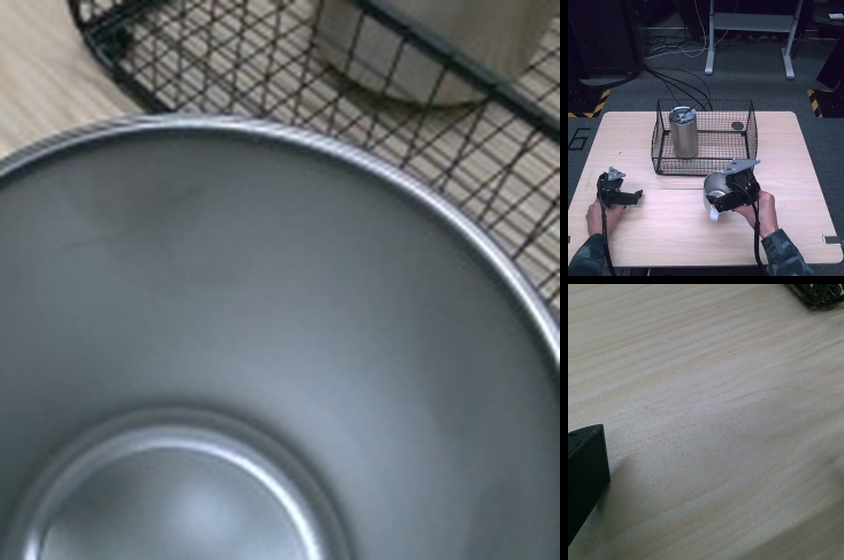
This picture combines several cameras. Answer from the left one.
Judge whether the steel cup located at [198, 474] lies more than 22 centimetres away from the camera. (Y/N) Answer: N
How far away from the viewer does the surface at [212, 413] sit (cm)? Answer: 11.5 centimetres
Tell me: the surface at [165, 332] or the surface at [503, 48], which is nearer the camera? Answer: The surface at [165, 332]
